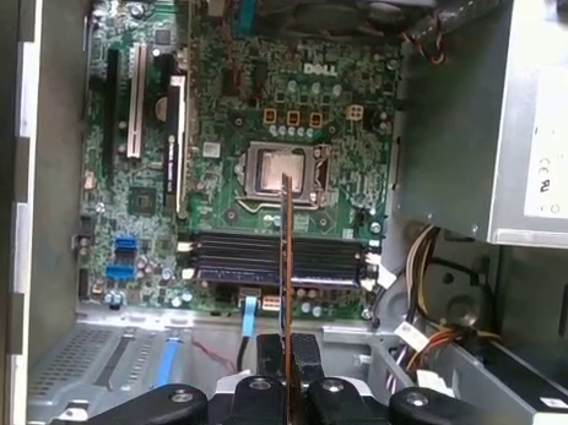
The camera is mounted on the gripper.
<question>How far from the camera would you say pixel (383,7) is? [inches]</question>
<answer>10.1 inches</answer>
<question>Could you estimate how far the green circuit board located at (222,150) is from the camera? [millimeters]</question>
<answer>384 millimeters</answer>
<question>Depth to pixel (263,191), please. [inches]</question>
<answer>15.2 inches</answer>
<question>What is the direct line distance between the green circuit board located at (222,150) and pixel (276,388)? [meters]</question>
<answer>0.283 meters</answer>
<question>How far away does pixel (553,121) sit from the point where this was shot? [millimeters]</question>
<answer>262 millimeters</answer>
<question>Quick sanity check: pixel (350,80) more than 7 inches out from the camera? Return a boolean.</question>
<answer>True</answer>
